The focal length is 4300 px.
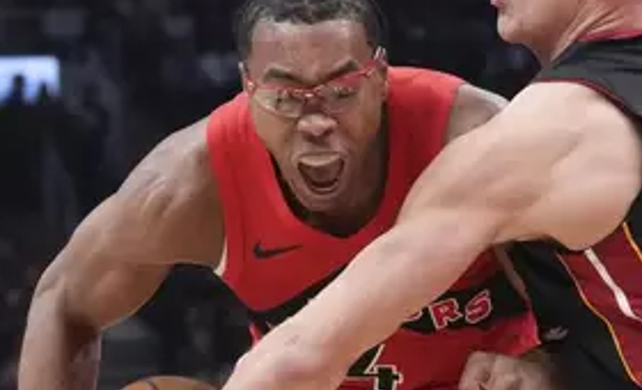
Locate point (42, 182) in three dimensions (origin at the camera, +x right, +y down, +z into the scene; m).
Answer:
(-1.91, -0.09, 29.49)

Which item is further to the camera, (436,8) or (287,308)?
(436,8)

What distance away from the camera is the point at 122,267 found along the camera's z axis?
891 cm

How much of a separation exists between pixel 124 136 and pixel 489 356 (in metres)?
22.4

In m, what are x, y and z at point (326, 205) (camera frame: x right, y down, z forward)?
(0.01, 0.02, 8.32)

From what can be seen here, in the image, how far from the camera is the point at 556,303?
740 cm

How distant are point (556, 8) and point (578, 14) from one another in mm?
42

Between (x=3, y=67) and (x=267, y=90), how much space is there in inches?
910

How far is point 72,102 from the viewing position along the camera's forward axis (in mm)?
30199

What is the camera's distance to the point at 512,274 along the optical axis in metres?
8.04

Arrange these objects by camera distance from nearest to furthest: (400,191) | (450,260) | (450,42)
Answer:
(450,260), (400,191), (450,42)

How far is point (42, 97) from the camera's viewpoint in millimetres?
29607

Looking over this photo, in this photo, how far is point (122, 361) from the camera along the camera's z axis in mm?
27035

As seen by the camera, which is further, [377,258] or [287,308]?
[287,308]

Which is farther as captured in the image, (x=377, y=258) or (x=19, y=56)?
(x=19, y=56)

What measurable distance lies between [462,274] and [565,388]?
34 centimetres

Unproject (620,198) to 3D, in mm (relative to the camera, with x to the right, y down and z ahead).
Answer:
(476, 6, 6857)

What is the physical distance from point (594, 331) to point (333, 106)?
1022 mm

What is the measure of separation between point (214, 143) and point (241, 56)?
289 mm

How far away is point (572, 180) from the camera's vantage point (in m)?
6.83

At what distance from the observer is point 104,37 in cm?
3124

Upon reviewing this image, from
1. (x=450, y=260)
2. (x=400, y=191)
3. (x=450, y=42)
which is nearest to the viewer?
(x=450, y=260)

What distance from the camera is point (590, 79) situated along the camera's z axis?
7018 mm
